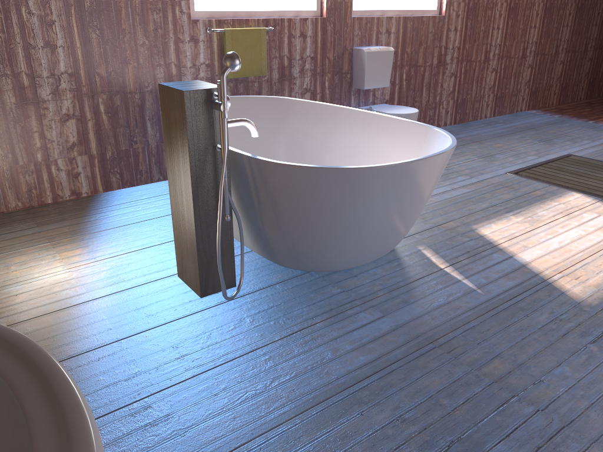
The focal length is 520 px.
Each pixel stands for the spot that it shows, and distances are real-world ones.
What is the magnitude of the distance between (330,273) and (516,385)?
3.47 ft

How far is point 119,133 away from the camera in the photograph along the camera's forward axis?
3.76 metres

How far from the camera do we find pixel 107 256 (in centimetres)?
285

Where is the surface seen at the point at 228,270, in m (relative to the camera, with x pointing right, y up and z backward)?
(-0.35, -0.21, -2.49)

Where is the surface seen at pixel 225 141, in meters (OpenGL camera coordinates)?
(-0.31, 0.35, -2.16)

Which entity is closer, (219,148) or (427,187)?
(219,148)

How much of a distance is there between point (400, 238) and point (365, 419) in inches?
45.6

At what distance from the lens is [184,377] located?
1.93 metres

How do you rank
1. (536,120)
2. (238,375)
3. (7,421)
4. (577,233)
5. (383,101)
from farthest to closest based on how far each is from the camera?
(536,120)
(383,101)
(577,233)
(238,375)
(7,421)

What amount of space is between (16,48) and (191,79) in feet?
3.86

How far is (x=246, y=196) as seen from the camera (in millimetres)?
2503

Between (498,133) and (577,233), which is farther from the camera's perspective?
(498,133)

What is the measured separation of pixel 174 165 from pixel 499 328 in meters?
1.58

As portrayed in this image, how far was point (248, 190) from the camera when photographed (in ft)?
8.06

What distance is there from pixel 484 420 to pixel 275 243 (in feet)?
4.04

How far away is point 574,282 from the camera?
2.60 m

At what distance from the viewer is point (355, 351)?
2082 mm

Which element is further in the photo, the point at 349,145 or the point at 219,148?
the point at 349,145

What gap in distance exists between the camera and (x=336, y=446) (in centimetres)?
163

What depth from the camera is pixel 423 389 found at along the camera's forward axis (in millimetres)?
1874

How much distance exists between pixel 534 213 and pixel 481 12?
124 inches

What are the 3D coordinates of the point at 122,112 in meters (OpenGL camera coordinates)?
(-1.28, 0.81, -3.73)

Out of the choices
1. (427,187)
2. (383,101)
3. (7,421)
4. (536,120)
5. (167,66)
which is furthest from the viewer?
(536,120)
